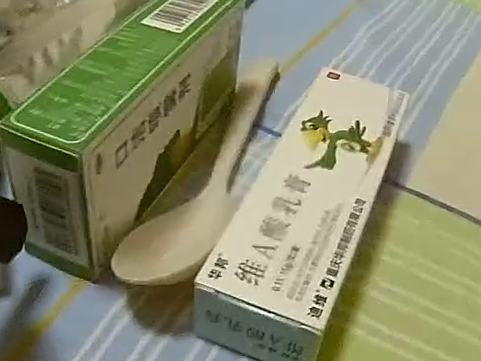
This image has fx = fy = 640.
Can the hand, opened 0.09 meters, get around the cardboard box @ column 268, row 288? Return a boolean.
Answer: true
